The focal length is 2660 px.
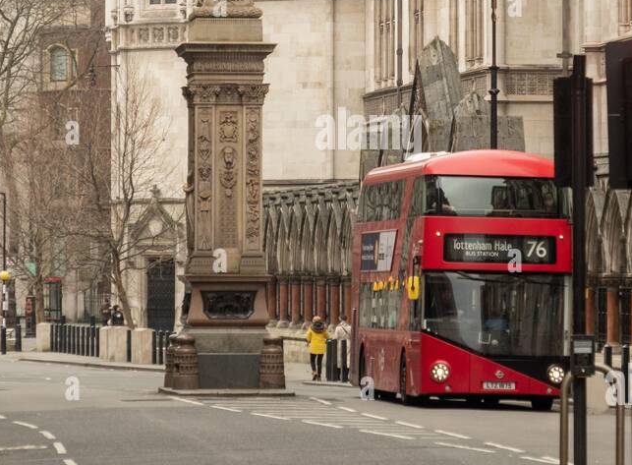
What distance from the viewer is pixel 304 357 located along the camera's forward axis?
74292 millimetres

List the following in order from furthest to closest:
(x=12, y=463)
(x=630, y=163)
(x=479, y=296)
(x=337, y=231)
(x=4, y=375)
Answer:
(x=337, y=231) > (x=4, y=375) > (x=479, y=296) > (x=12, y=463) > (x=630, y=163)

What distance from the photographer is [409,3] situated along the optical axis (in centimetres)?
7710

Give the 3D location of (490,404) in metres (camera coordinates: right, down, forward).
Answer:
(2.75, 2.71, 41.89)

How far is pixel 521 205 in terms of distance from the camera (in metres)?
38.1

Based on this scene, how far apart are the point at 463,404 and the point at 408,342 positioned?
8.56 ft

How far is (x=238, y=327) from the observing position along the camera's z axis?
43197 millimetres

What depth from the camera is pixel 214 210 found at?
4251 cm

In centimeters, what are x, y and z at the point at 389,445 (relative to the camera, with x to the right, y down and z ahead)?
(75, 218, 2729)

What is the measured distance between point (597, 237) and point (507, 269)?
57.6 ft

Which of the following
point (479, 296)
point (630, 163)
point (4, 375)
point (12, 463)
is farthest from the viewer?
point (4, 375)

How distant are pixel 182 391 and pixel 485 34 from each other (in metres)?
26.0

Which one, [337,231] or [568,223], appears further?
[337,231]

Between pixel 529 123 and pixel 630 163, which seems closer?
pixel 630 163

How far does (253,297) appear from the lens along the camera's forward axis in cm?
4290

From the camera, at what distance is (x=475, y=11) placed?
68.8m

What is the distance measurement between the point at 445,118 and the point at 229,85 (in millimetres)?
20338

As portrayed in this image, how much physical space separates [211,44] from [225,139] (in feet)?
5.03

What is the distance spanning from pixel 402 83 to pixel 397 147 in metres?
5.66

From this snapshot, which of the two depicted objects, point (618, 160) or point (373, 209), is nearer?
point (618, 160)

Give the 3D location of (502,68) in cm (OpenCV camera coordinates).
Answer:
(457, -402, 6504)

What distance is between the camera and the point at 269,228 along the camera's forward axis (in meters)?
79.7

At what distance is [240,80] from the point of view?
139ft
